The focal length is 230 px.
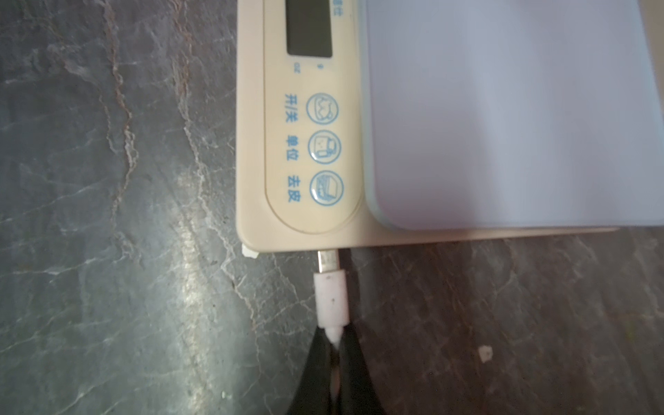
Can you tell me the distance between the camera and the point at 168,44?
0.107m

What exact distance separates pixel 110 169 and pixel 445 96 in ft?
0.453

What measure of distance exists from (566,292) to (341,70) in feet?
0.488

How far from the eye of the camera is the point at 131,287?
9.2 centimetres

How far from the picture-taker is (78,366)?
86 mm

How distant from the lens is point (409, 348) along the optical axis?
4.05 inches

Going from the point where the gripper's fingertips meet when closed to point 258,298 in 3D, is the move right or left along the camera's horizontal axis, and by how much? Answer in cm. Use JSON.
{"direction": "left", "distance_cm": 3.0}

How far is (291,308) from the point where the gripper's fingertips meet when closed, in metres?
0.019

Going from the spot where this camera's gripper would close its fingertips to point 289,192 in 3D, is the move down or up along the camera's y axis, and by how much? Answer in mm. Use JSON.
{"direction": "up", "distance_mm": 54}

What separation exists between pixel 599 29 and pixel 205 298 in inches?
8.24

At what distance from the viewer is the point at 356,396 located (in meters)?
0.061

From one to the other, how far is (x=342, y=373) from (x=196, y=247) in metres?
0.072

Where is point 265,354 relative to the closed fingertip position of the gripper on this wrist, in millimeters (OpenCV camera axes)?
(-26, 7, 0)

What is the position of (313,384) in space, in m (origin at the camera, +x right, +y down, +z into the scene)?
(-0.004, 0.048, 0.066)

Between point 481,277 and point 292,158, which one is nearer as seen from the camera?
point 292,158

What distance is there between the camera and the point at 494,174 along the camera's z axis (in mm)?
88

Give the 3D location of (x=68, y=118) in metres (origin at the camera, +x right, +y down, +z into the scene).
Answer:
(-0.109, -0.033, 0.097)

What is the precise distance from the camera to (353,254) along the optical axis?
0.105 m

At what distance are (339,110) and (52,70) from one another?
4.86 inches

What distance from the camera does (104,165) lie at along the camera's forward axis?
0.097m

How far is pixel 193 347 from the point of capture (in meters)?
0.092

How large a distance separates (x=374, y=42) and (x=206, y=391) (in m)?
0.142

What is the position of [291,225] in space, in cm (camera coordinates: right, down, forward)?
(-1.3, 0.7, 8.3)

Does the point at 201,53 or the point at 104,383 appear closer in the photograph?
the point at 104,383
